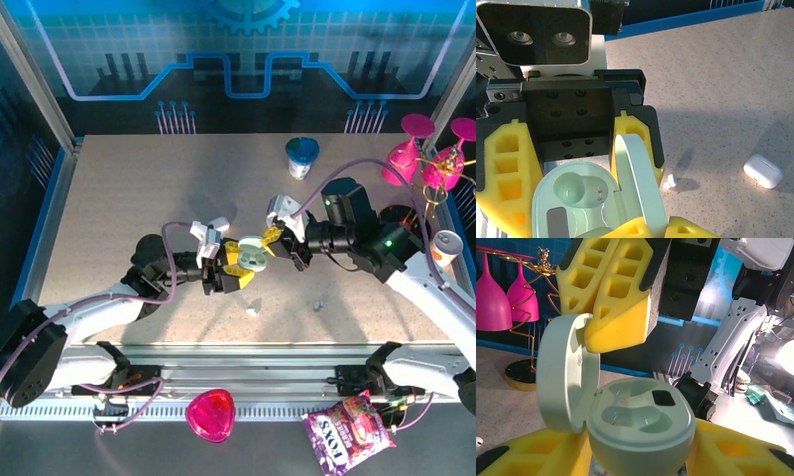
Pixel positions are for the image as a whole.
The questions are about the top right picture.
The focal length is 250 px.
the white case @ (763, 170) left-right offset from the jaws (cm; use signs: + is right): +17
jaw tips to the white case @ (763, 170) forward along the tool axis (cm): 27
